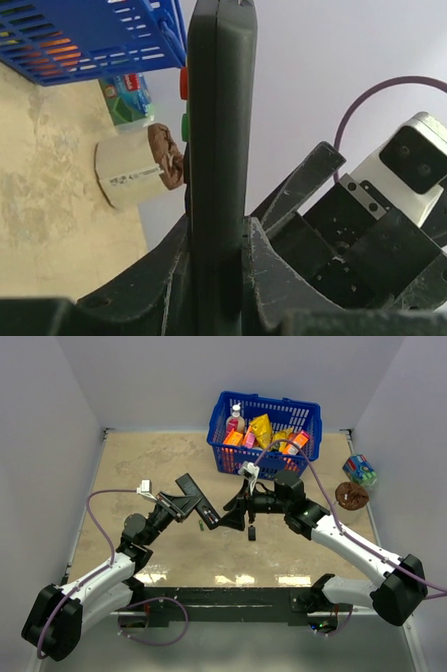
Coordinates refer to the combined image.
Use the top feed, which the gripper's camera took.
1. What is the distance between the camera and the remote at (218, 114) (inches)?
It's roughly 3 in from the lens.
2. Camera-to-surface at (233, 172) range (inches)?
4 in.
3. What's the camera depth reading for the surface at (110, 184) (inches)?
The depth is 25 in.
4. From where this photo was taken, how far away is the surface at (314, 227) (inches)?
I'd estimate 11 in.
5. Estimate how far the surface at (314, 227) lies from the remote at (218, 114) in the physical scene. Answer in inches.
Looks like 8 in.
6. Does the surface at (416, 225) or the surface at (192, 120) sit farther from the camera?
The surface at (416, 225) is the farther one.
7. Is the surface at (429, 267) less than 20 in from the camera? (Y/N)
Y
